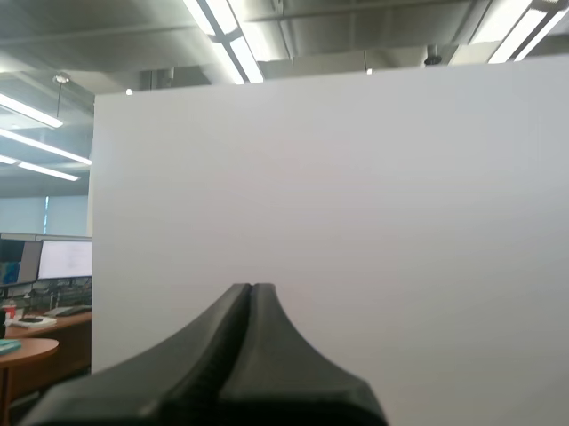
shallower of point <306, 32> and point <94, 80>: point <306, 32>
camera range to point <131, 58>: 2.08 m
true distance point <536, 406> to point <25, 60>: 2.86 m
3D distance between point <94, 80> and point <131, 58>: 0.76 m
